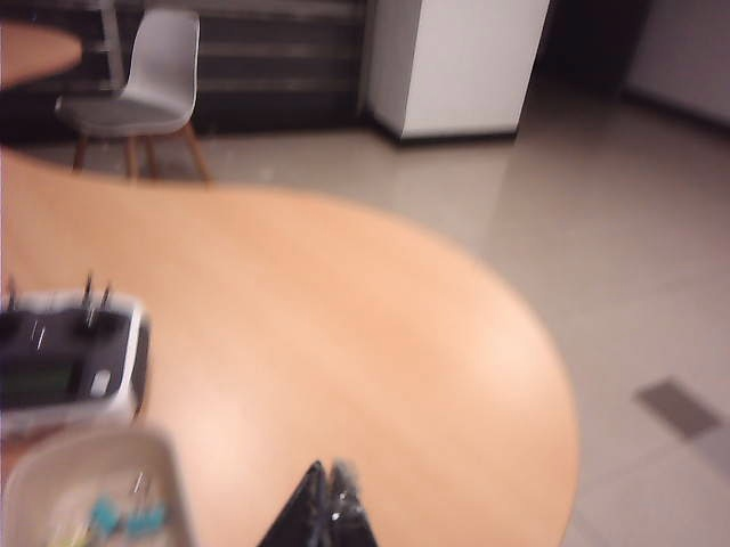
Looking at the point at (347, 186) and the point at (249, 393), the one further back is the point at (347, 186).
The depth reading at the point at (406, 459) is 46.0 centimetres.
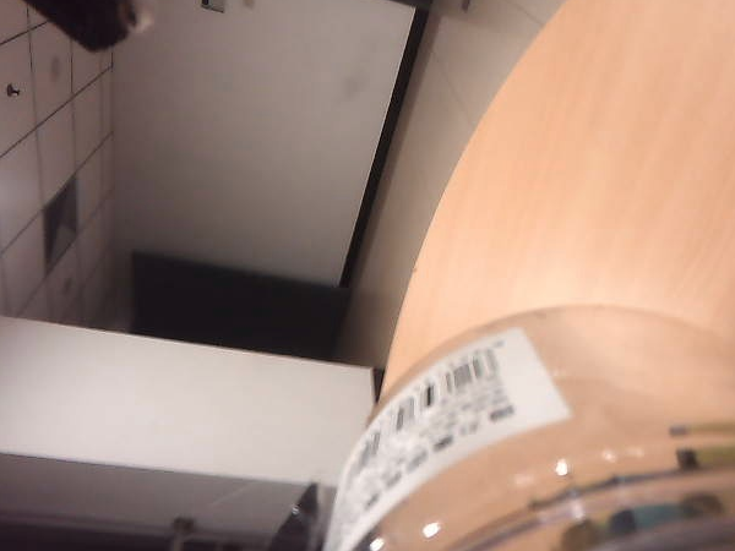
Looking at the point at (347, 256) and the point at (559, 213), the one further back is the point at (347, 256).
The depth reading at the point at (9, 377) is 292.8 centimetres.
